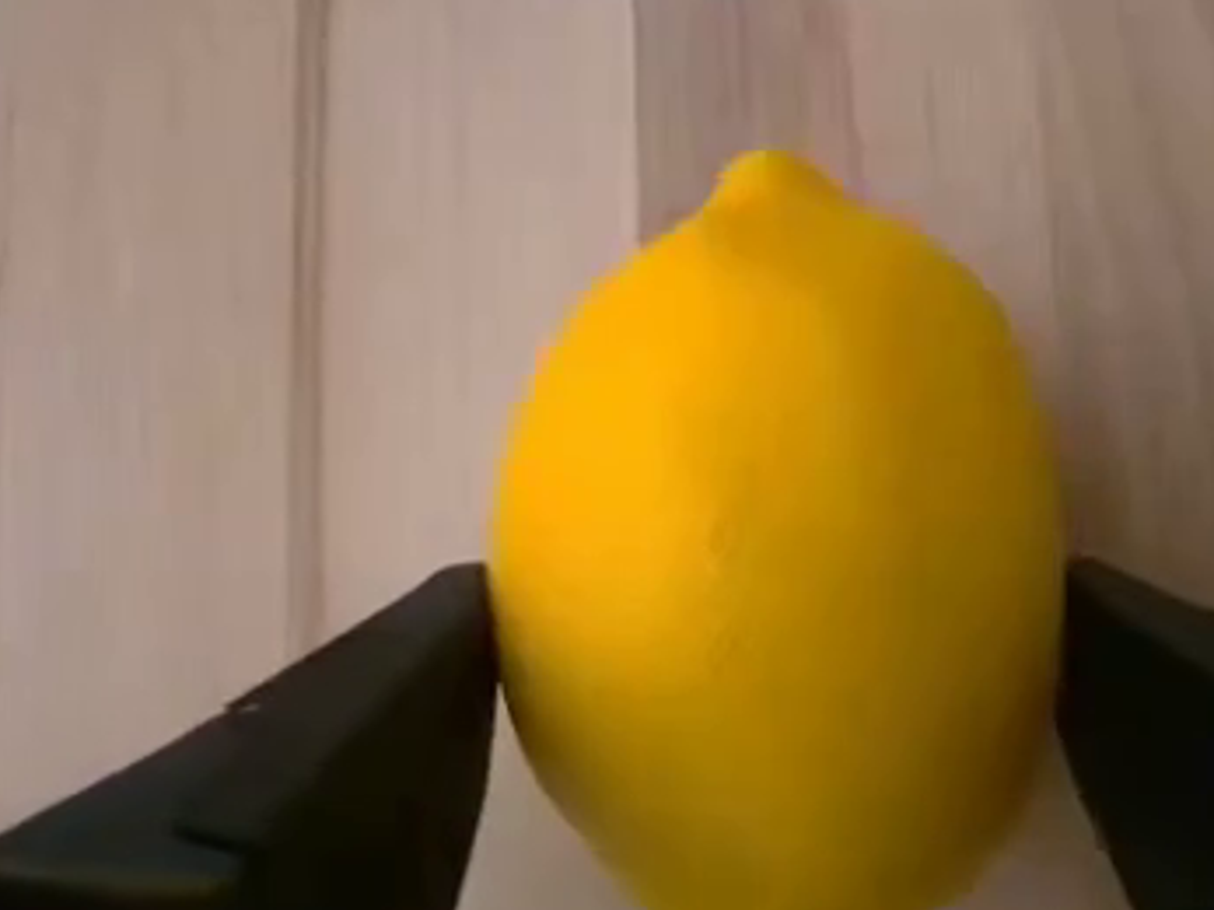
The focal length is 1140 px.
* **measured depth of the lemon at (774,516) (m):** 0.081
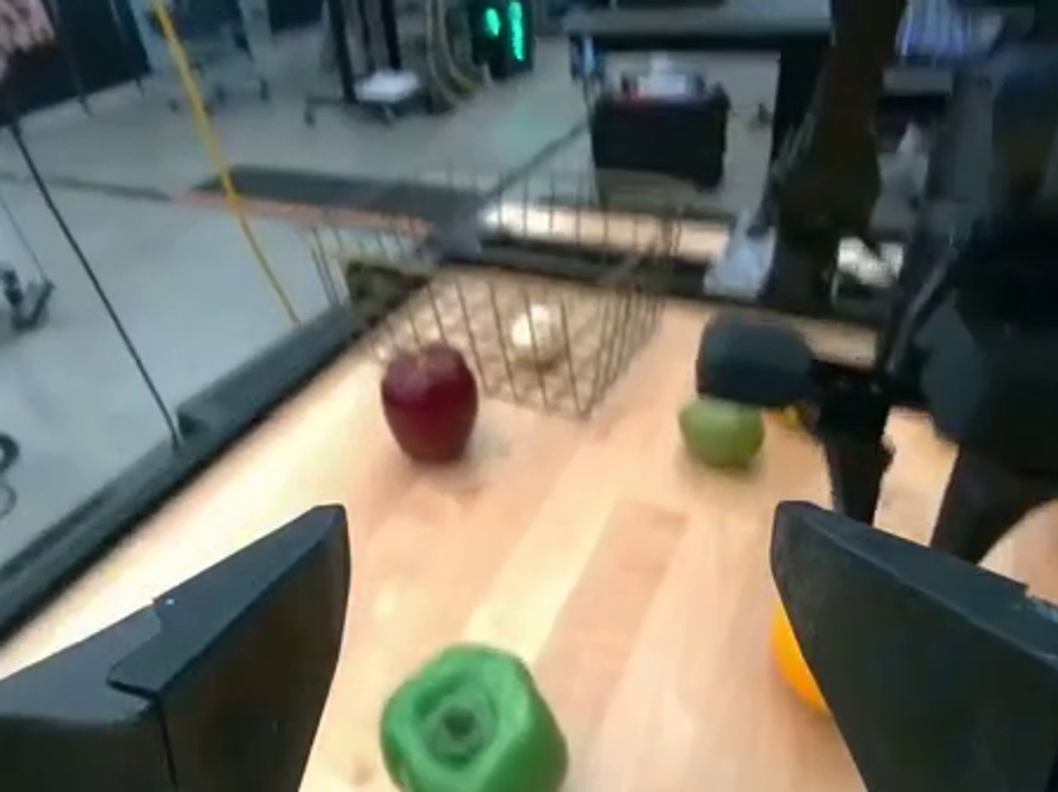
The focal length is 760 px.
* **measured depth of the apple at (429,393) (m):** 0.532
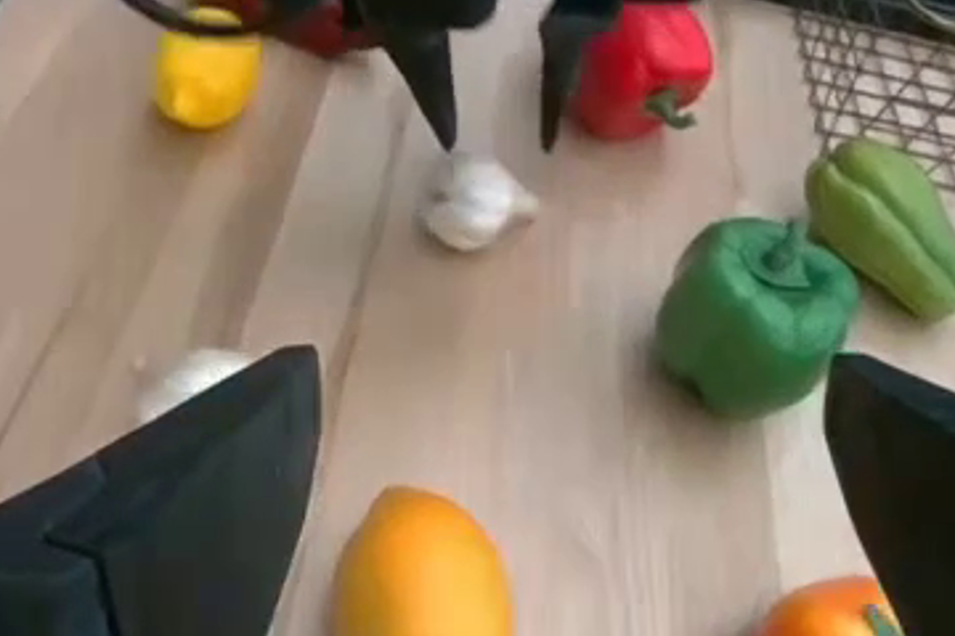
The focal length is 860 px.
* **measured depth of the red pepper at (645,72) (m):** 0.451
